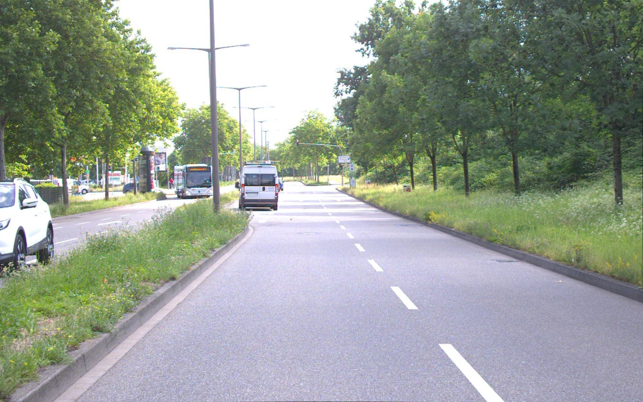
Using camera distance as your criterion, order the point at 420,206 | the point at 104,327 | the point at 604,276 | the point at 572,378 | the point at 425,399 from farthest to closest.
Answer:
the point at 420,206 > the point at 604,276 > the point at 104,327 > the point at 572,378 > the point at 425,399

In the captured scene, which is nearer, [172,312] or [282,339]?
[282,339]

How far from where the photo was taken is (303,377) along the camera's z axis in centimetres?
907

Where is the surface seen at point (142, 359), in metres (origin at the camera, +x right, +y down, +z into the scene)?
(-1.52, 1.38, 9.86)

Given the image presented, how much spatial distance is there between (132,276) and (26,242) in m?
5.39

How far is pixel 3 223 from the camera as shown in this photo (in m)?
19.3

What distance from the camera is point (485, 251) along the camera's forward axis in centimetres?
2527

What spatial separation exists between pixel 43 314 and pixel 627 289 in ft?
28.7

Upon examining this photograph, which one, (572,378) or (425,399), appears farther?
(572,378)

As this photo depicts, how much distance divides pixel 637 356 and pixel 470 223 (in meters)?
23.5

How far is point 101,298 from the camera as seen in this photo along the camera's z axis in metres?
12.3

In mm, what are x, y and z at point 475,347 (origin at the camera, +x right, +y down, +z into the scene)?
(1449, 1395, 10674)

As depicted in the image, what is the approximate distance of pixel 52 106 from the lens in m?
62.2

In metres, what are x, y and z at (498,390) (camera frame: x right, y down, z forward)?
(1.33, 1.44, 8.55)

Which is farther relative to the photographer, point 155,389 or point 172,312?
point 172,312

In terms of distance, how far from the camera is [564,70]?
30.1 metres

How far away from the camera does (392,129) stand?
80.0 meters

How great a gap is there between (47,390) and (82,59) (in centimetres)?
5149

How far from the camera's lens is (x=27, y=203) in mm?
20284

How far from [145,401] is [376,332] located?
13.4 feet

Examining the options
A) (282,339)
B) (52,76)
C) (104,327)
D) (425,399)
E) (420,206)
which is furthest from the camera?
(52,76)

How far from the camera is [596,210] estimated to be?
32.0 m

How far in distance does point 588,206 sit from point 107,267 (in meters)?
20.8
